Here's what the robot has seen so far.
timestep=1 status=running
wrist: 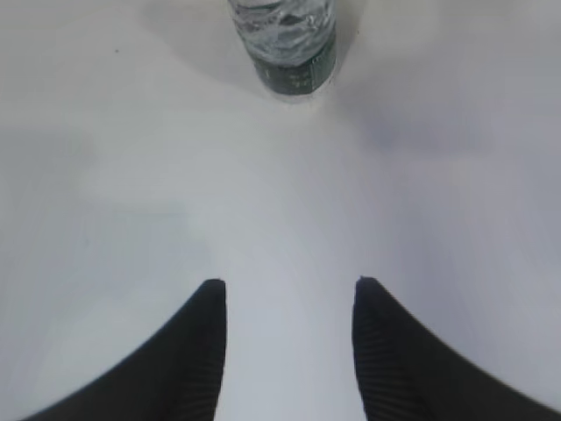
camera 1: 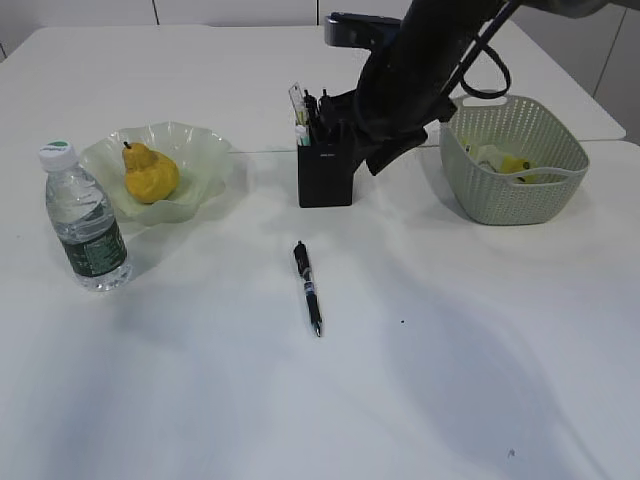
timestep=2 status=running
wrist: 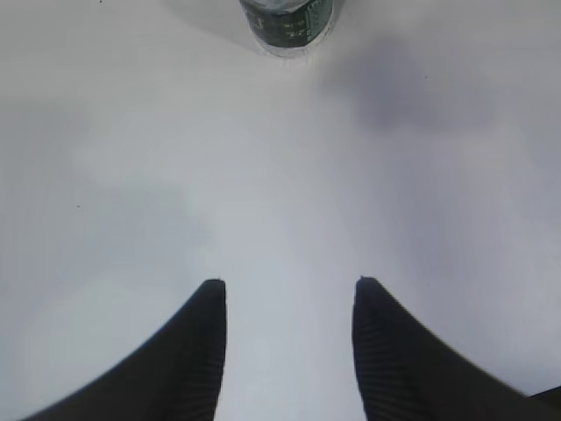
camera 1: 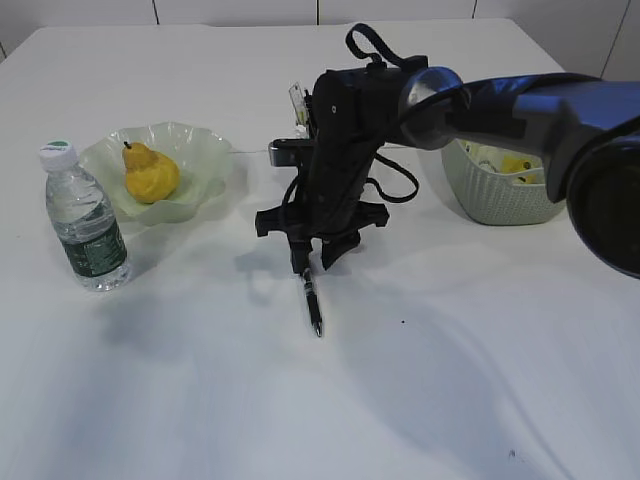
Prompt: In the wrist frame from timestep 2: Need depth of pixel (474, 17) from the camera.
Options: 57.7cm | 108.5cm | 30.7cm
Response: 30.7cm

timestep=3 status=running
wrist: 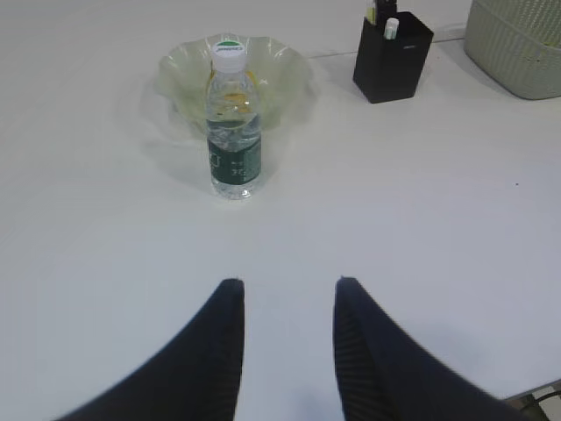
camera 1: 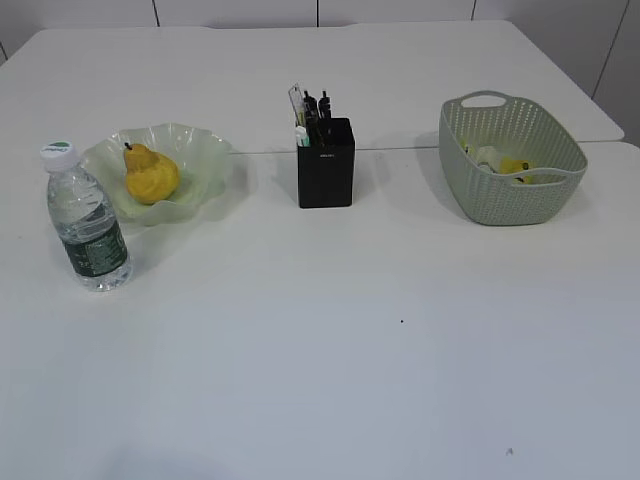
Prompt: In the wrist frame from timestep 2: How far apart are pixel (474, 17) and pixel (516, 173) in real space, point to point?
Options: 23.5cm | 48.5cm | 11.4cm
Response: 11.4cm

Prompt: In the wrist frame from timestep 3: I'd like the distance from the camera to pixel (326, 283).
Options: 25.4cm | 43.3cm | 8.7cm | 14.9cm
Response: 43.3cm

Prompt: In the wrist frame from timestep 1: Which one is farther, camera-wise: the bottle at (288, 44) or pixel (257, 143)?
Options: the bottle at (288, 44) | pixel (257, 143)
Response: pixel (257, 143)

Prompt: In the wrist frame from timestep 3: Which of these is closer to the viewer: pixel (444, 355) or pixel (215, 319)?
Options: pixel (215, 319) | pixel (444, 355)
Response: pixel (215, 319)

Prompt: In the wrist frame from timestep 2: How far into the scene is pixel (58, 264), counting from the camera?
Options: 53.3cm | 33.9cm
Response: 33.9cm

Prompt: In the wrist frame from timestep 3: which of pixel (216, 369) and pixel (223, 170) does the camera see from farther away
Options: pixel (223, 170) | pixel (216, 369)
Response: pixel (223, 170)

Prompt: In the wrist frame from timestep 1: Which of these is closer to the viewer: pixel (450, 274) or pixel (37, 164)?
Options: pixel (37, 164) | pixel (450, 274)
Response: pixel (450, 274)

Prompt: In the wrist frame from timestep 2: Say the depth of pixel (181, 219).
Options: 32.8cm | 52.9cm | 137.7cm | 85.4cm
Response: 32.8cm

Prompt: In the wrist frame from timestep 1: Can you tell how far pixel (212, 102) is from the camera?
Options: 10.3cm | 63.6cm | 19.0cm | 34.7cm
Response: 34.7cm

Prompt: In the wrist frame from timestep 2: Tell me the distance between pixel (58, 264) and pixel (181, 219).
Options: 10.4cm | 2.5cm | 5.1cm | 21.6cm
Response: 10.4cm

